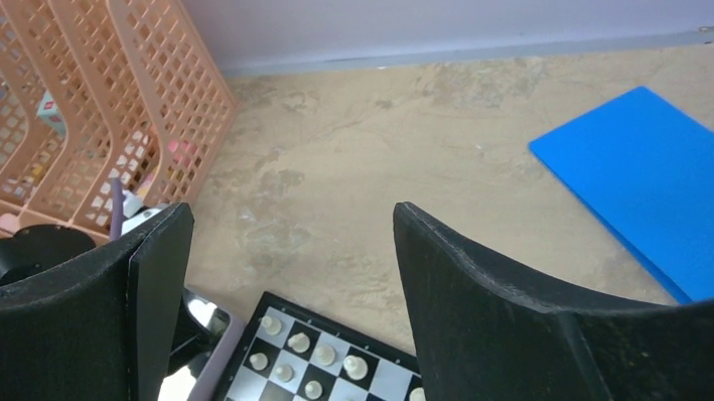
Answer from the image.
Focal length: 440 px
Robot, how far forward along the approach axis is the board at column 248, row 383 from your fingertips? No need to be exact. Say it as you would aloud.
Two centimetres.

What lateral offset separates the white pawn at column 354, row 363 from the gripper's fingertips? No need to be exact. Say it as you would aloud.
Five centimetres right.

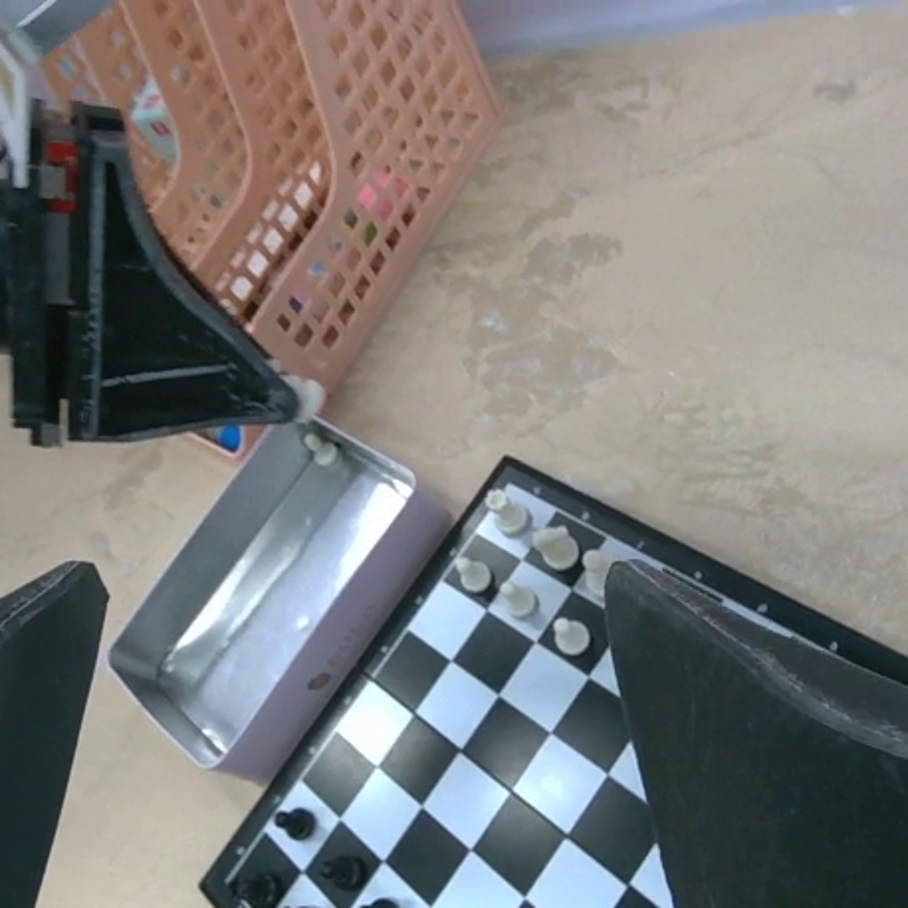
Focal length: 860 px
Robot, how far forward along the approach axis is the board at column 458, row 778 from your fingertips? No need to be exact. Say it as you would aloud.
Seven centimetres.

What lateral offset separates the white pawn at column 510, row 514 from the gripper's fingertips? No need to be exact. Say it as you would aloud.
Eight centimetres right.

